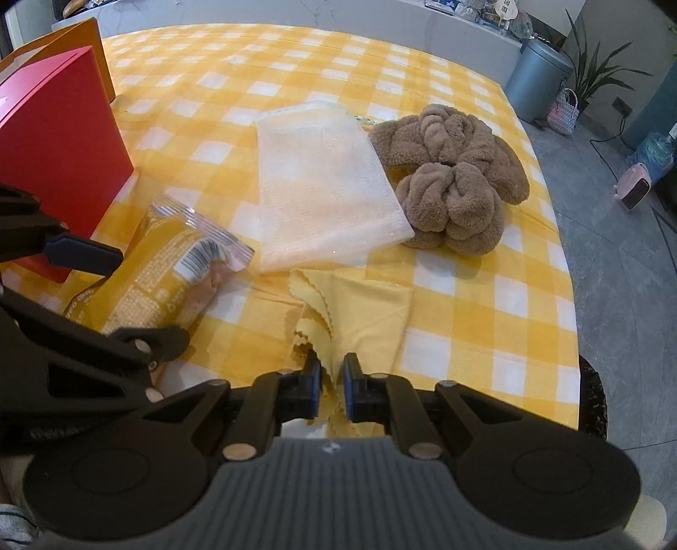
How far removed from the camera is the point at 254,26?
0.374m

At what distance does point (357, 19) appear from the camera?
3.658 ft

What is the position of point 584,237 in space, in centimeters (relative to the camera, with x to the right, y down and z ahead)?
(90.2, -16.8, 85.1)

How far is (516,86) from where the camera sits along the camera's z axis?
1.080 meters

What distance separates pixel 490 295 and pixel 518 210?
10.2cm

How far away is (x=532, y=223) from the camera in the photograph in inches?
9.25

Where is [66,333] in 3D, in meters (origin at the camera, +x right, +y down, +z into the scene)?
(-0.083, 0.015, 0.071)

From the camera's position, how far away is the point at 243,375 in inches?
6.12

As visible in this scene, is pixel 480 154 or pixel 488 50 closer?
pixel 480 154

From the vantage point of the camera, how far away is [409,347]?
174mm

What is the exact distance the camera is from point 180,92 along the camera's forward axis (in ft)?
0.862

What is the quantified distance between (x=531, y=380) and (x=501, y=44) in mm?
1636

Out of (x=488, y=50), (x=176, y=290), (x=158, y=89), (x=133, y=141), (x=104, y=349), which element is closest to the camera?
(x=104, y=349)

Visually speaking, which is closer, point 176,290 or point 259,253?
point 176,290

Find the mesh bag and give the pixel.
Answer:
(322, 185)

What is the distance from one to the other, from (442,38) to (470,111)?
4.315 feet

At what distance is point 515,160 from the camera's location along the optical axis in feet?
0.650

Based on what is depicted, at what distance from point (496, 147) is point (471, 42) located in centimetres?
148.6
